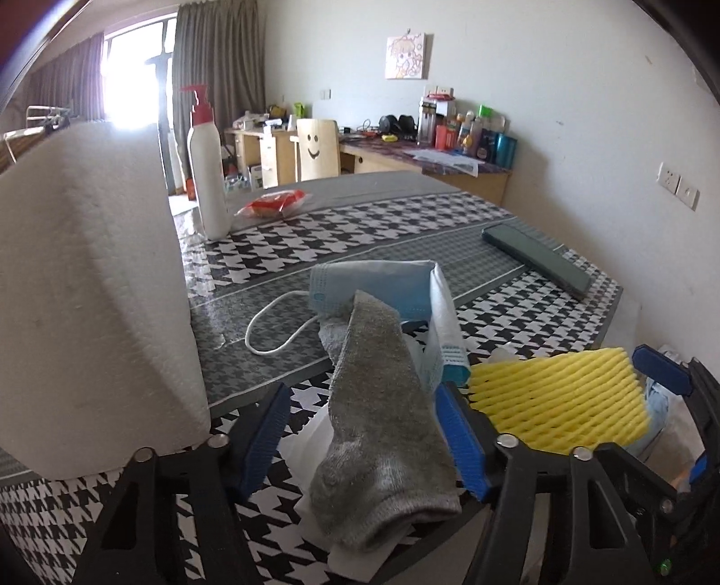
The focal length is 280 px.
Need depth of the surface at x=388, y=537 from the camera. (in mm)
About 91mm from the camera.
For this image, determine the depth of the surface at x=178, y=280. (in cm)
I'd say 16.8cm.
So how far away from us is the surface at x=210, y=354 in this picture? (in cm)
Approximately 17.7cm.
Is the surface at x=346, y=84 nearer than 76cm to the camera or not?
No.
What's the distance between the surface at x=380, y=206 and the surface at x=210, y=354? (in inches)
About 12.6in apart.
